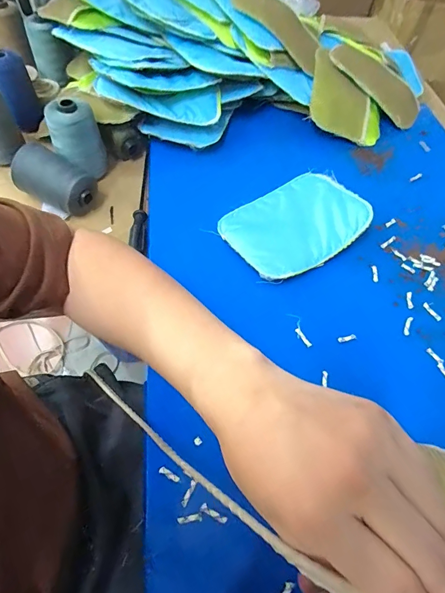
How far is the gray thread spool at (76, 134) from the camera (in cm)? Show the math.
Edge pixels: (67, 98), (97, 180)
Physical span ≈ 13.2 cm
Span in the image = √((97 - 67)² + (180 - 98)²) = 87 px
Focal length ≈ 360 px
Distance = focal length · physical span / span in the image = 360 · 13.2 / 87 = 54.6 cm
